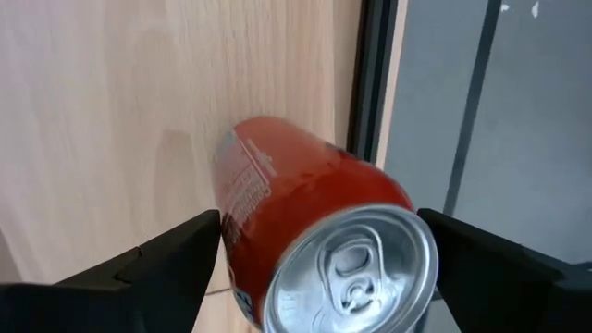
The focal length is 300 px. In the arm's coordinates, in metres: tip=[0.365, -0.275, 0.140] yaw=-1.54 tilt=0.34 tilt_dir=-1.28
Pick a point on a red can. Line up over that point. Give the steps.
Red can: pixel (296, 230)
Spot straight below the gripper: (324, 219)
Gap right in the picture ≈ -0.019 m
Gap up in the picture ≈ 0.011 m (measured in the arm's xy plane; from this camera angle, the point appears below the landing spot)
Picture right, in the arm's axes = (cos(yaw), sin(yaw)) = (cos(-1.54), sin(-1.54)) = (0.031, -1.000)
Picture up, in the arm's axes = (-sin(yaw), cos(yaw)) = (1.000, 0.031)
Move = gap right × picture right + gap up × picture up = -0.019 × (0.031, -1.000) + 0.011 × (1.000, 0.031) = (0.010, 0.019) m
Goal = tip + move = (0.365, -0.275) + (0.010, 0.019) = (0.375, -0.256) m
Length of the move = √(0.010² + 0.019²) = 0.021 m
Lined up before moving (within 0.02 m)? 0.021 ≥ 0.02, so no
